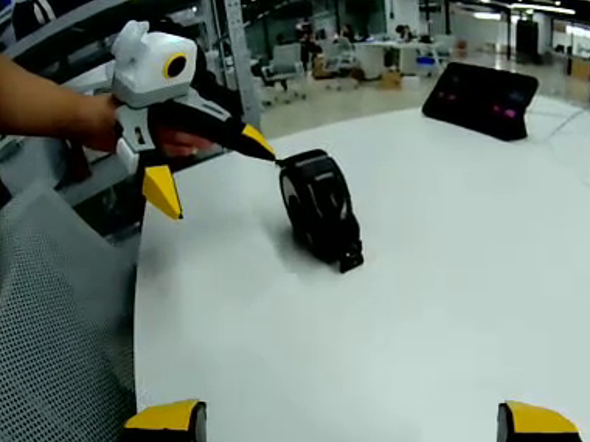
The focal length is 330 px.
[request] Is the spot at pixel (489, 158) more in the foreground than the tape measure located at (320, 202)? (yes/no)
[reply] No
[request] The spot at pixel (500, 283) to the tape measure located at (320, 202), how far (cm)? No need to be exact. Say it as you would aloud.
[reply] Seventeen centimetres
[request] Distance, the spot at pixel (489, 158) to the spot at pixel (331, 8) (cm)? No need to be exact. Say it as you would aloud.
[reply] Five hundred ninety-three centimetres
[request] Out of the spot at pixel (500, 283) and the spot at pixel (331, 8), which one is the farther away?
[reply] The spot at pixel (331, 8)
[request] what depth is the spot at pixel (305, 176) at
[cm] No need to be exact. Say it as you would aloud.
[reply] Twenty-eight centimetres
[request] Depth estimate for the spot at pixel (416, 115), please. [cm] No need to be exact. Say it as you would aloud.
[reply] Sixty-six centimetres
